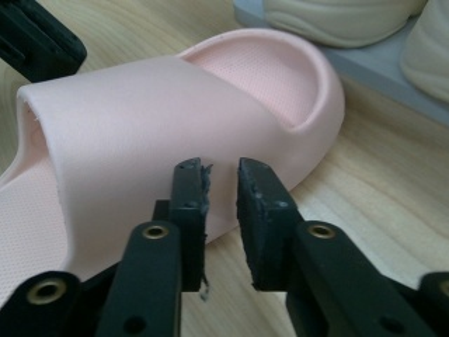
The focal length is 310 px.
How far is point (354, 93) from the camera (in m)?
0.171
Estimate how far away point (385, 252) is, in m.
0.128
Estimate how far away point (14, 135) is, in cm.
22.9
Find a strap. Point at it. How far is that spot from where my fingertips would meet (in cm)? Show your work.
Where the fingertips would meet: at (219, 186), depth ≈ 11.2 cm
Strap: at (131, 134), depth ≈ 9.9 cm
Forward = object depth - fingertip depth = 9.9 - 11.2 = -1.3 cm
Right of the fingertips ≈ -3.0 cm
Down from the fingertips ≈ -1.8 cm
Total distance = sqrt(forward^2 + right^2 + down^2) = sqrt((-1.3)^2 + (-3.0)^2 + (-1.8)^2) = 3.7 cm
